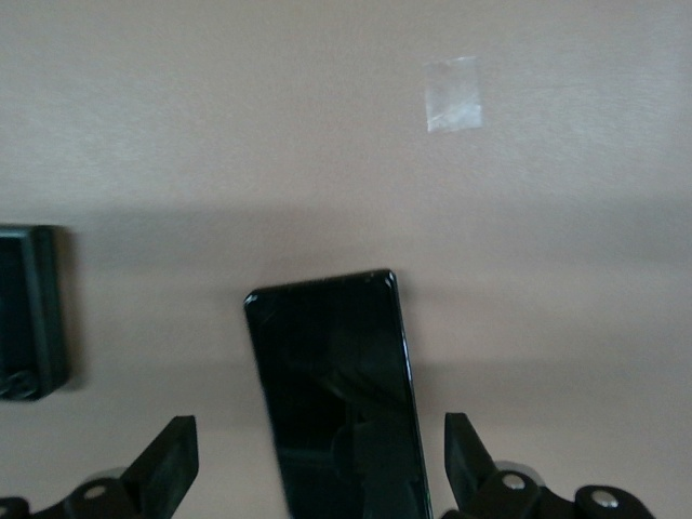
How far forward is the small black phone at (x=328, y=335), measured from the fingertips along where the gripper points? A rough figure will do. 3 centimeters
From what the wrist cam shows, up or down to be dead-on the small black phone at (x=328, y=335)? up
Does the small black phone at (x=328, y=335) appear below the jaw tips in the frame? no
